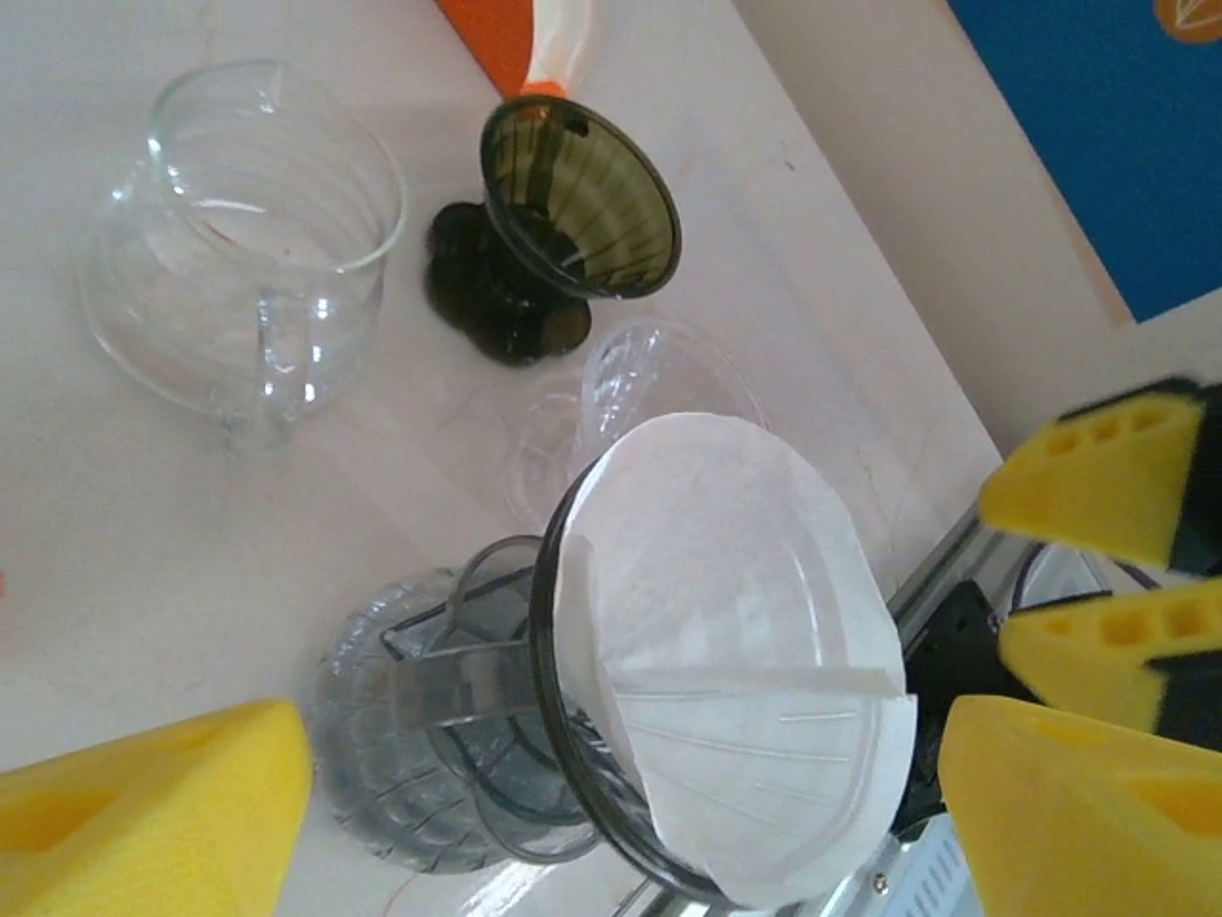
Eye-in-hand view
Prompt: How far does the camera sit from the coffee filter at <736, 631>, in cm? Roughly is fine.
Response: 19 centimetres

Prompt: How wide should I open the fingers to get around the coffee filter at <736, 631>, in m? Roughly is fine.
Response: 0.11 metres

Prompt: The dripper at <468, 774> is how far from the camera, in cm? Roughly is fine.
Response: 20 centimetres

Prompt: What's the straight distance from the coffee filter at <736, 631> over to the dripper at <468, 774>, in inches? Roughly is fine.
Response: 3 inches

